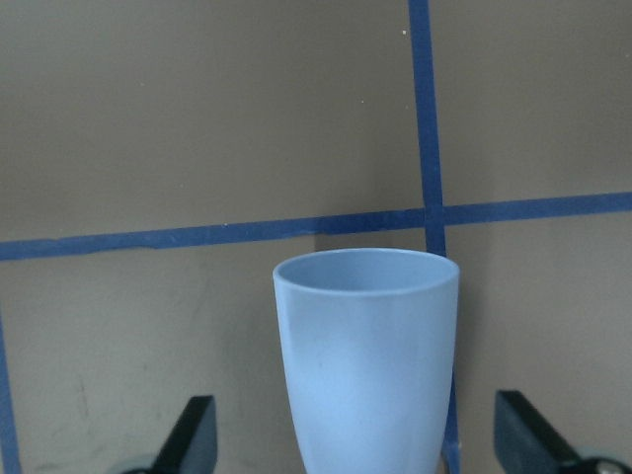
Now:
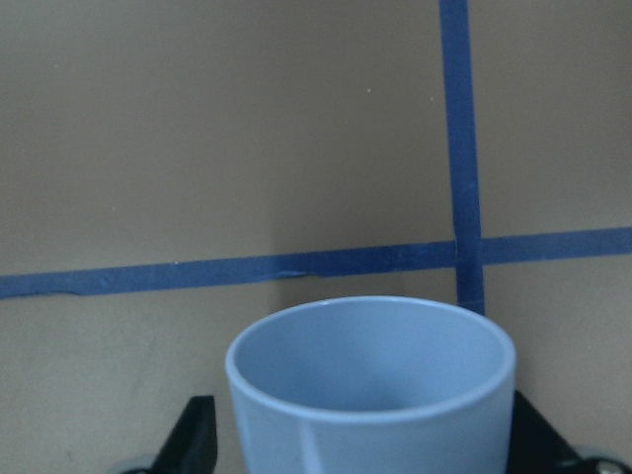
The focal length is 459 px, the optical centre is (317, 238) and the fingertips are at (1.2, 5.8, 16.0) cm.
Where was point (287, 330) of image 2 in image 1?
[309, 268]
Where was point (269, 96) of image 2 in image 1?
[291, 106]
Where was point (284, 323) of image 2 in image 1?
[307, 263]
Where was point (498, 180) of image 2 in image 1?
[454, 165]
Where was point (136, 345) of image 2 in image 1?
[195, 285]
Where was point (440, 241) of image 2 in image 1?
[414, 208]
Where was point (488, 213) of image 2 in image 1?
[447, 189]
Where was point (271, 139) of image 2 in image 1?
[293, 136]
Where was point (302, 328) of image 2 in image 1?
[320, 267]
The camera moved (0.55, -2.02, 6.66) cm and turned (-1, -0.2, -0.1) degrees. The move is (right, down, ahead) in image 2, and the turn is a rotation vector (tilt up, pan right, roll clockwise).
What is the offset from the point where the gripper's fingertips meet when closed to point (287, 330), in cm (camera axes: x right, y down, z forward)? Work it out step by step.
Same point in image 1: (309, 268)
Lens distortion: small
Corrected for the turn = (309, 268) rotated by (1, 0.2, 0.1) degrees = (311, 260)
Parallax in y = 260 − 330 = -70 px
Pixels from centre = 260 − 238 = 22 px
Depth = (focal length × move down − pixels from centre × move ahead) / parallax = (459 × (-2.02) − 22 × 6.66) / (-70) = (-927.18 − 146.52) / (-70) = -1073.7 / (-70) = 15.3 cm
Right of the camera = (x − centre x) × depth / focal length = (287 − 317) × 15.3 / 459 = -1.0 cm
Down from the camera = (y − centre y) × depth / focal length = (330 − 238) × 15.3 / 459 = 3.1 cm
From the fingertips = (right, down, depth) − fingertips = (-1.0, 3.1, 15.3) − (1.2, 5.8, 16.0) = (-2.2, -2.7, -0.7) cm
Would closing now pinch that exact spot? no
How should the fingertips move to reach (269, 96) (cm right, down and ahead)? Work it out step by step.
Same point in image 1: (291, 106)
Lens distortion: small
Corrected for the turn = (291, 106) rotated by (1, 0.2, 0.1) degrees = (293, 97)
Parallax in x = 293 − 269 = 24 px
Pixels from centre = 293 − 317 = -24 px
Depth = (focal length × move right − pixels from centre × move ahead) / parallax = (459 × 0.55 − (-24) × 6.66) / 24 = (252.45 − (-159.84)) / 24 = 412.29 / 24 = 17.2 cm
Right of the camera = (x − centre x) × depth / focal length = (269 − 317) × 17.2 / 459 = -1.8 cm
Down from the camera = (y − centre y) × depth / focal length = (96 − 238) × 17.2 / 459 = -5.3 cm
From the fingertips = (right, down, depth) − fingertips = (-1.8, -5.3, 17.2) − (1.2, 5.8, 16.0) = (-3.0, -11.1, 1.2) cm
Would closing now pinch that exact spot? no
